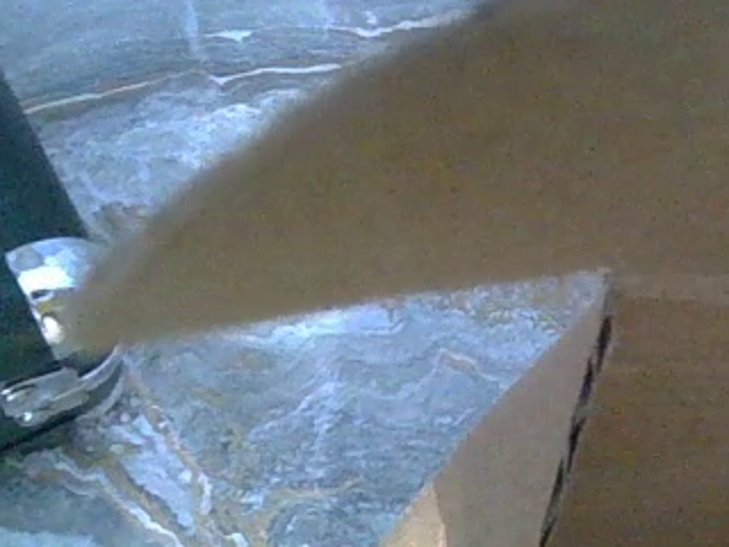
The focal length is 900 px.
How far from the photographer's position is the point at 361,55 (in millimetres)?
271

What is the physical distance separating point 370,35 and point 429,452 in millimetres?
130

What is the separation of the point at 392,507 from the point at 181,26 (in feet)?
0.48

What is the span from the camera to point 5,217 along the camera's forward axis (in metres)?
0.16

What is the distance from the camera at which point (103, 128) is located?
24.6 centimetres

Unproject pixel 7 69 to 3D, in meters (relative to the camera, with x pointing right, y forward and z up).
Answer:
(-0.093, 0.249, 0.053)

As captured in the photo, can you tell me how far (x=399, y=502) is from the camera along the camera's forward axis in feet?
0.70

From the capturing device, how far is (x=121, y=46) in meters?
0.26

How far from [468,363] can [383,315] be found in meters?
0.03

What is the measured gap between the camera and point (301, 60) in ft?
0.87

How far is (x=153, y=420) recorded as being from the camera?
0.701 feet

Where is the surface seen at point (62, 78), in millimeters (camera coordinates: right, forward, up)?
(-79, 250, 52)

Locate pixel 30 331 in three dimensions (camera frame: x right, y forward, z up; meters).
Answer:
(-0.055, 0.156, -0.010)

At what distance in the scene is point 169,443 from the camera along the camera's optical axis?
0.21 m

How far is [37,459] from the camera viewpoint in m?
0.21
